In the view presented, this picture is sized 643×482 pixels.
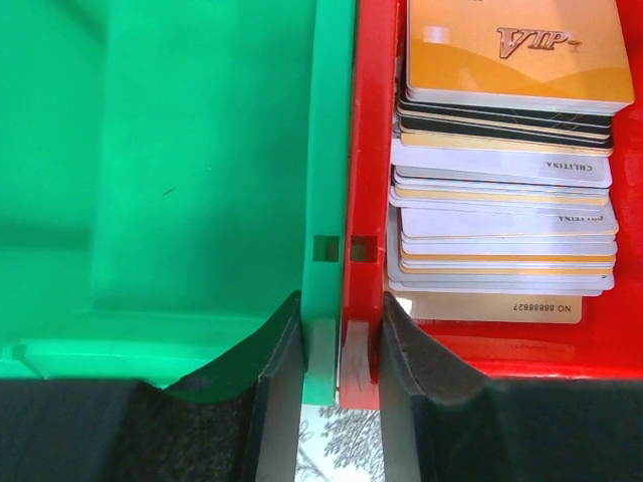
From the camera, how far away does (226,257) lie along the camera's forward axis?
0.187m

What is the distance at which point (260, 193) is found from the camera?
188 millimetres

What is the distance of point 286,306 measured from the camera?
12.6 cm

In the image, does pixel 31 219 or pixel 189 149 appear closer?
pixel 31 219

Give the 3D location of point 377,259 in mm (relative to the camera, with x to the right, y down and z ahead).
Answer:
(14, 5, 109)

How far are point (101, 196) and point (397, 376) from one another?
16.2 cm

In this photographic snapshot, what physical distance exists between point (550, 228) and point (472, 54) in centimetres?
7.4

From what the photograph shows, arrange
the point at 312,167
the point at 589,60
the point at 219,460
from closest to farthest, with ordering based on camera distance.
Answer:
the point at 219,460 < the point at 312,167 < the point at 589,60

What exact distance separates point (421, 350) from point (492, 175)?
0.097m

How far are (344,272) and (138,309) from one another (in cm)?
11.8

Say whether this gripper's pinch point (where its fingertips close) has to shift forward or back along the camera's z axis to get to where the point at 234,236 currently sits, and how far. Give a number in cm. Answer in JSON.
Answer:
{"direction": "forward", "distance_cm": 3.9}

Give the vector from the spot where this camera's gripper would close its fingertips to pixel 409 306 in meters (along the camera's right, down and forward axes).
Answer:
(0.027, 0.006, 0.019)

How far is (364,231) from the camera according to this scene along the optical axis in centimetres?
10.8

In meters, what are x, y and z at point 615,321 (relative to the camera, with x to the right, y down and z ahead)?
(0.115, 0.032, 0.160)

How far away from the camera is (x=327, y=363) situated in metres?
0.115

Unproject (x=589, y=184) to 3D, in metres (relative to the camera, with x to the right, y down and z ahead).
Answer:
(0.105, -0.022, 0.162)

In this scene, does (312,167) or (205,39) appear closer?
(312,167)

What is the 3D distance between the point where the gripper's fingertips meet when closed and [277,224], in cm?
5.3

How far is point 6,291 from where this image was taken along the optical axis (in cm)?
15.0

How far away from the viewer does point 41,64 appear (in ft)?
0.539

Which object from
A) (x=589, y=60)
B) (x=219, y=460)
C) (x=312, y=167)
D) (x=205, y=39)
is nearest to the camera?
(x=219, y=460)

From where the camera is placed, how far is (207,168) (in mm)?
190

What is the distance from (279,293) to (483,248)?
85 millimetres

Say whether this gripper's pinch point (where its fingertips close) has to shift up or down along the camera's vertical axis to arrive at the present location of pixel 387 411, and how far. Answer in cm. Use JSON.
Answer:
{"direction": "down", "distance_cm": 1.7}

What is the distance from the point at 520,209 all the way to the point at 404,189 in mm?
46

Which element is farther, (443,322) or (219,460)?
(443,322)

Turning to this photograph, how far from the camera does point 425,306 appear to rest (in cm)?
16.8
